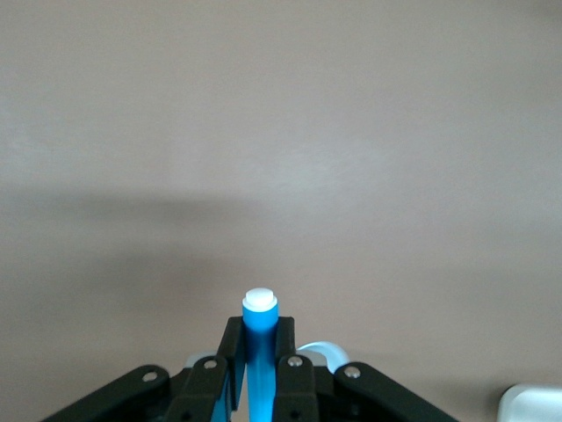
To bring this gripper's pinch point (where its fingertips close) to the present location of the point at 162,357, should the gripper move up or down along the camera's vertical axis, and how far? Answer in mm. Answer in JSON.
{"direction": "down", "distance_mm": 112}

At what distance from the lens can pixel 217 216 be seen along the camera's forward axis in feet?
1.298

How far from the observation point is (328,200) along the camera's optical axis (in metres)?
0.408

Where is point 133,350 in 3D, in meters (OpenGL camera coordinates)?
(-0.176, -0.162, -0.396)

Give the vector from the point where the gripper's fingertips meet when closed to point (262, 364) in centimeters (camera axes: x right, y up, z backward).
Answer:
(0.2, -0.7, 1.6)

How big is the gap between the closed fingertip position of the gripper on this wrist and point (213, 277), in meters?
0.247

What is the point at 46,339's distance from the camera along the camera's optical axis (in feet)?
1.265

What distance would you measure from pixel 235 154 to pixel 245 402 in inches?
11.77

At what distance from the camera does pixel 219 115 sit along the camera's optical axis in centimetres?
38.8

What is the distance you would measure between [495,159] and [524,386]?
0.301 m

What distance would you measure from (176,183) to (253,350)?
0.281 meters

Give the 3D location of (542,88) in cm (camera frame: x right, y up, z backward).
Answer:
(32.7, 15.6, -42.5)

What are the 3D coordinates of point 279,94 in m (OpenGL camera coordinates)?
(-0.004, 0.136, -0.393)

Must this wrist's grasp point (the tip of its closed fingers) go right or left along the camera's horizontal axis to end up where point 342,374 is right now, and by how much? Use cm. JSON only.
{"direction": "right", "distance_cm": 3.0}

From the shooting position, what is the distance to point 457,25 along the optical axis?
408 millimetres

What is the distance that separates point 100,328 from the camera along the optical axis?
0.391 metres

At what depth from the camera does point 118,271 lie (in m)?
0.389

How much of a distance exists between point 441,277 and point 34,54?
537 millimetres

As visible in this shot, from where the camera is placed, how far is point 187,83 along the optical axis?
15.04 inches

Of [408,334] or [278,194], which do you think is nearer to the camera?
[278,194]

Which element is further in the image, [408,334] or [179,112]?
[408,334]

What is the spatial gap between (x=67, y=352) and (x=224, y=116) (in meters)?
0.327

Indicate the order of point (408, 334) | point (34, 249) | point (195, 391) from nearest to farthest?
point (195, 391), point (34, 249), point (408, 334)

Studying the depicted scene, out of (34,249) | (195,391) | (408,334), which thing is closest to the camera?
(195,391)

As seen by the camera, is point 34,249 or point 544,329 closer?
point 34,249

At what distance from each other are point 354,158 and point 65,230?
34.2 centimetres

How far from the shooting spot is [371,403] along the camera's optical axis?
3.75 inches
